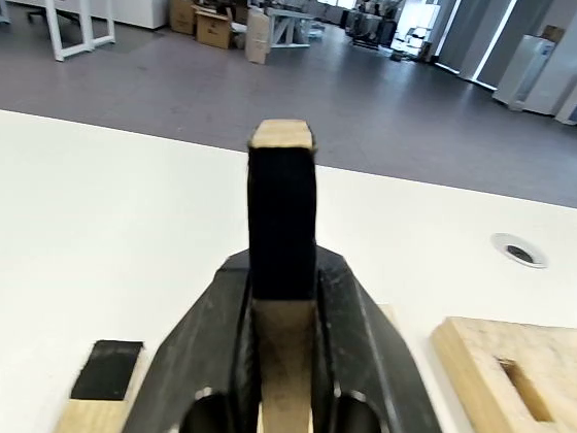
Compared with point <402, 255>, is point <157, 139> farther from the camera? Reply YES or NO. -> YES
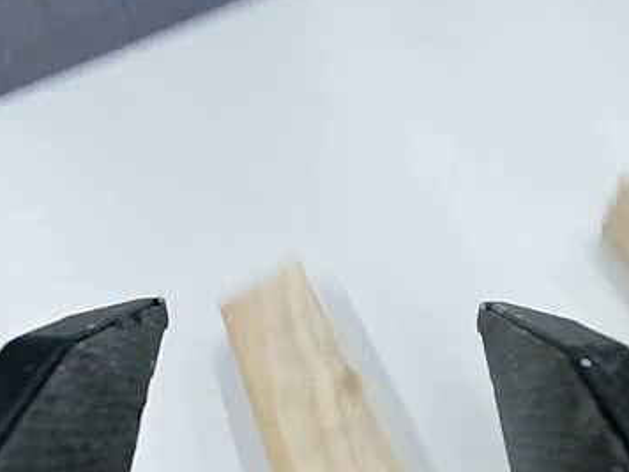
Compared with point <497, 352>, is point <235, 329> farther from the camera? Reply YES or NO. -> YES
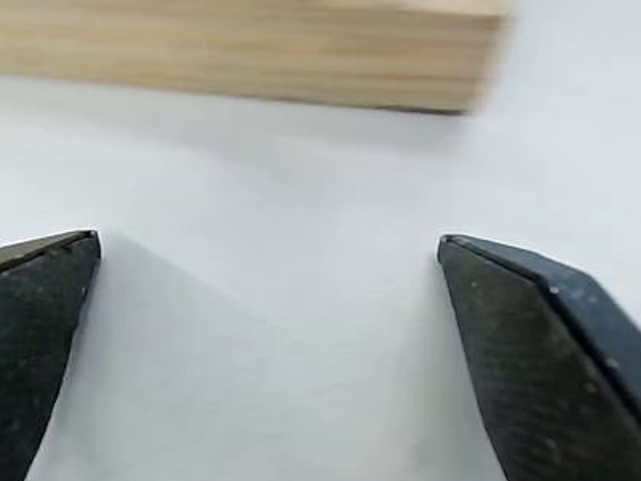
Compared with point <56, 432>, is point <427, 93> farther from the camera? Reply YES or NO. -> YES
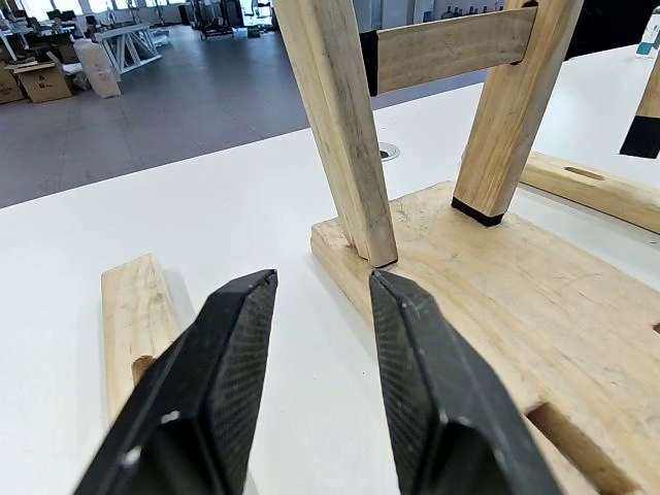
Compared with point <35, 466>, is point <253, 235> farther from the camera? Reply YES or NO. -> YES
